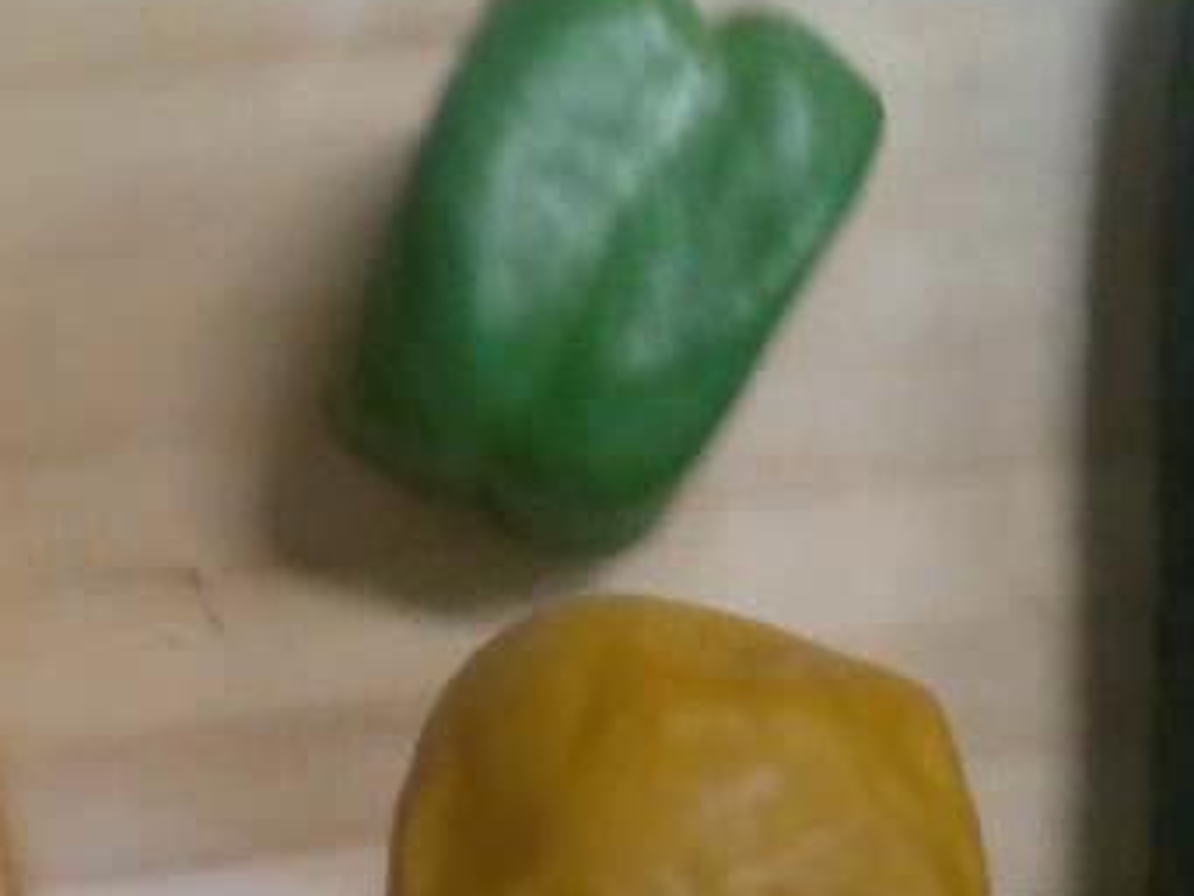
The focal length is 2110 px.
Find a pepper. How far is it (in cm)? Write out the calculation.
Location: (639, 169)
Endpoints: (471, 497), (709, 21)
Apparent span = √((709 − 471)² + (497 − 21)²) = 532 px
Physical span ≈ 7.7 cm
Distance = focal length × physical span ÷ apparent span = 2110 × 7.7 ÷ 532 = 30.5 cm
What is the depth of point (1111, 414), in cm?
35.2
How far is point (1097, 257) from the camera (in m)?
0.36
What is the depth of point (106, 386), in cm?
34.8
